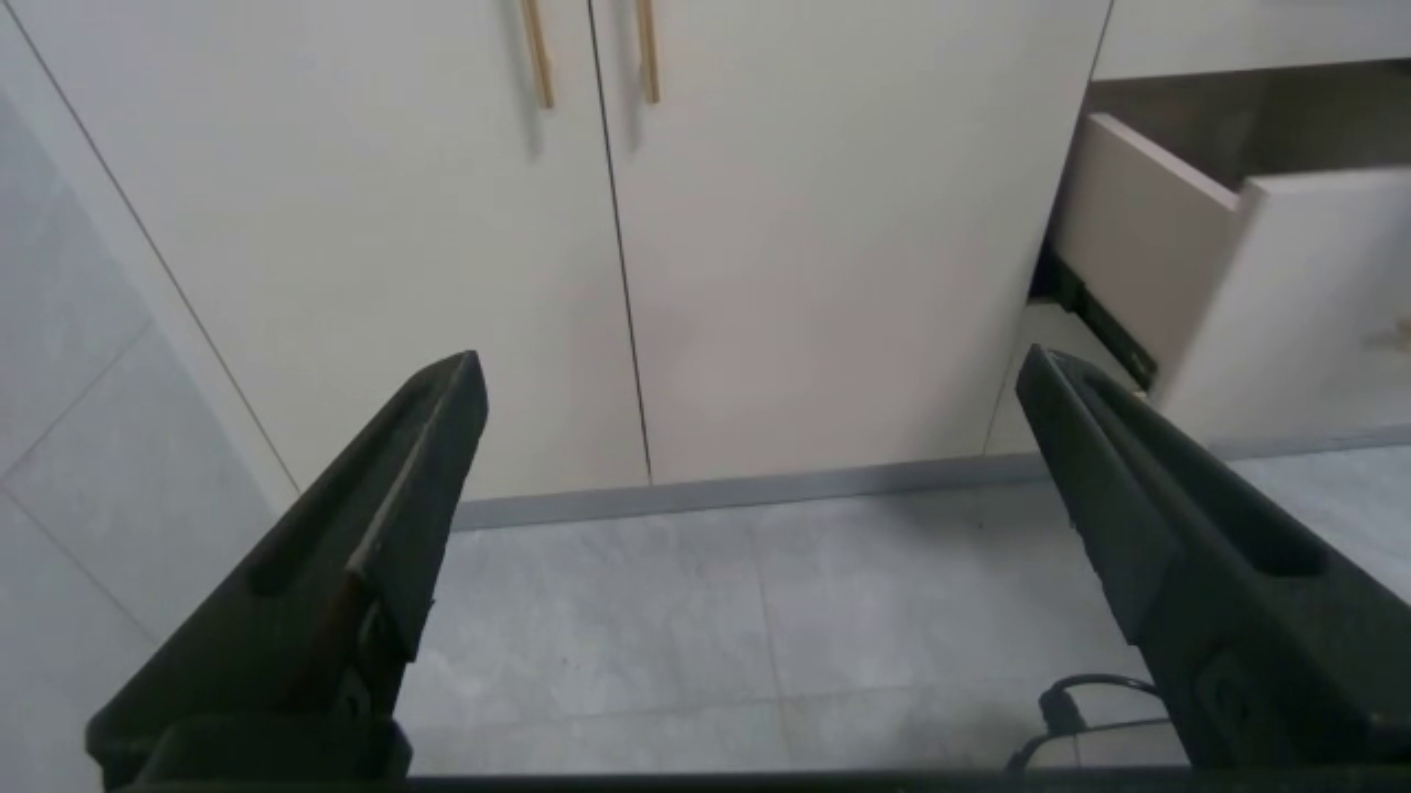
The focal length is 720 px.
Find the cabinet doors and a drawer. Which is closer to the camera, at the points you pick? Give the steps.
Cabinet doors: at (841, 223), depth ≈ 66.9 cm
Drawer: at (1301, 267), depth ≈ 49.8 cm
Depths: 49.8 < 66.9
Answer: drawer
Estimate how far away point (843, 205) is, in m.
0.657
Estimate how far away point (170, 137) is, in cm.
55.8
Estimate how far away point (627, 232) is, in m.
0.655
